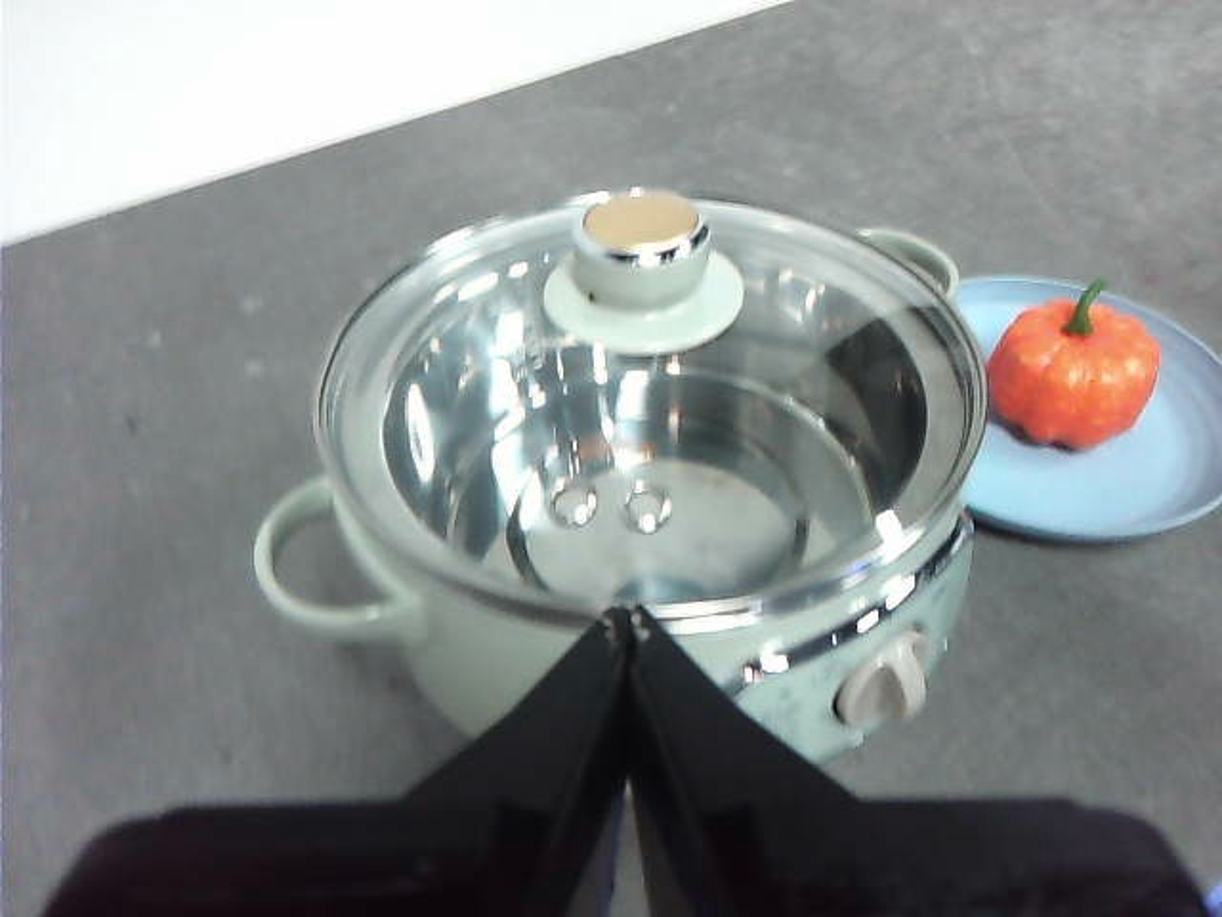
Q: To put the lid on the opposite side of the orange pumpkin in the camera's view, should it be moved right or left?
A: right
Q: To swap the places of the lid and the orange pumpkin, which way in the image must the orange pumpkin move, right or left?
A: left
